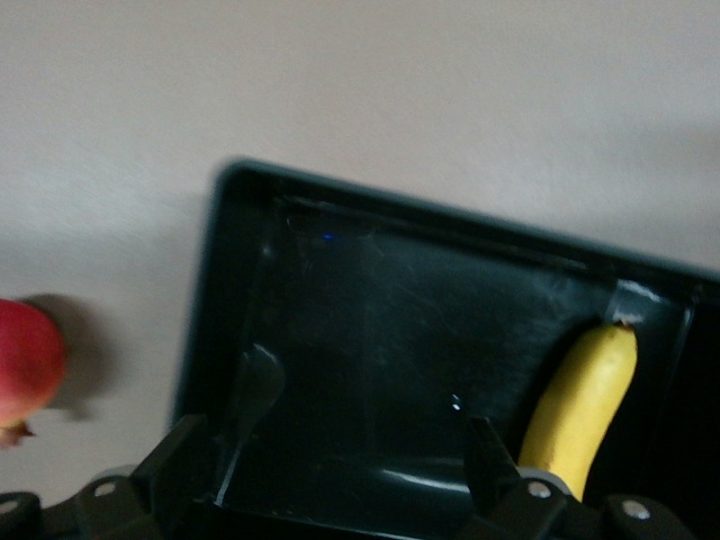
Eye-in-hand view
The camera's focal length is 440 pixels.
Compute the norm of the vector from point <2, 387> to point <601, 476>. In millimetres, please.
approx. 384 mm
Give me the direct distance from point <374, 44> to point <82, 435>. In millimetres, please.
approx. 323 mm
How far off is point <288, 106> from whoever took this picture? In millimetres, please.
approx. 273 mm
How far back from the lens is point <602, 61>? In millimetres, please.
approx. 278 mm
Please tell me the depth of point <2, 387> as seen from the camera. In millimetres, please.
approx. 226 mm
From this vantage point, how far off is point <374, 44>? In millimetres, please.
approx. 270 mm
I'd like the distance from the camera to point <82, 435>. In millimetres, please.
approx. 294 mm
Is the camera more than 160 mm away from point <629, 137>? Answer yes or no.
yes
